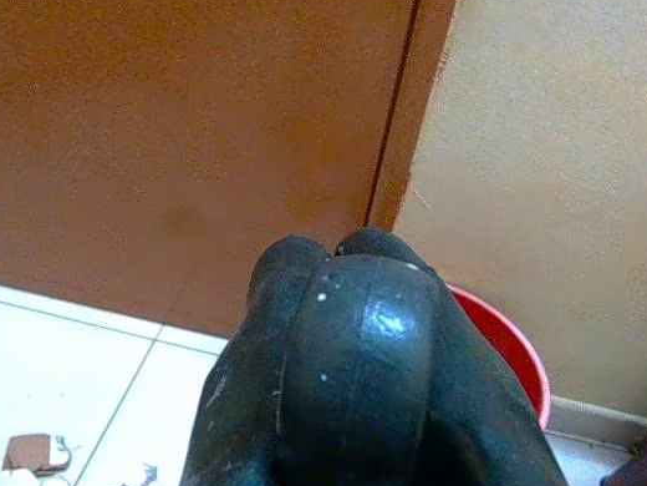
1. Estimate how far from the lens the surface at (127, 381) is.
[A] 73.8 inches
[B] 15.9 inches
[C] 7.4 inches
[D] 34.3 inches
[D] 34.3 inches
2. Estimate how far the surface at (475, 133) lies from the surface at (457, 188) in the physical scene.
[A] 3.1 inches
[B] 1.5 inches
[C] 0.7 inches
[A] 3.1 inches
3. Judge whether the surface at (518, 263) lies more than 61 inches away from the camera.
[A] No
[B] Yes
[A] No
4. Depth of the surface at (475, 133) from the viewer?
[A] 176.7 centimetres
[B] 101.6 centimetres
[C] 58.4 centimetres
[C] 58.4 centimetres
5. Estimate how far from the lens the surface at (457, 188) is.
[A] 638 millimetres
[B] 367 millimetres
[A] 638 millimetres
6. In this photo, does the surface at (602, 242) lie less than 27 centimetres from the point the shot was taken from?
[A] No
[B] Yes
[A] No
